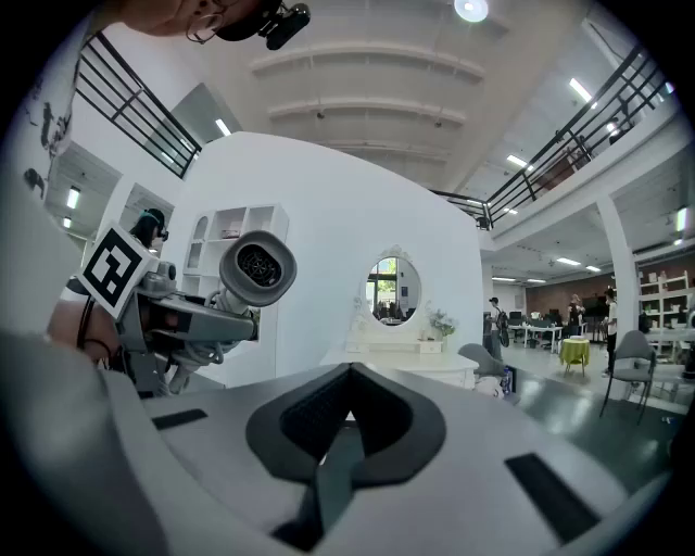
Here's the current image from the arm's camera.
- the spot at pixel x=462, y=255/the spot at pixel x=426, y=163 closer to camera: The spot at pixel x=462, y=255
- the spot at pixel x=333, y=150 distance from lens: 1.60 metres
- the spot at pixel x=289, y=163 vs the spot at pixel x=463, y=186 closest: The spot at pixel x=289, y=163
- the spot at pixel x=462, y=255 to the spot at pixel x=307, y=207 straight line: 1.53 metres
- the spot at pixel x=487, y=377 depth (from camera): 1.03 metres
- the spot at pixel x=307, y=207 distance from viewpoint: 1.48 metres
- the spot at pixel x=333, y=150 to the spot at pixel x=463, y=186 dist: 4.75 metres
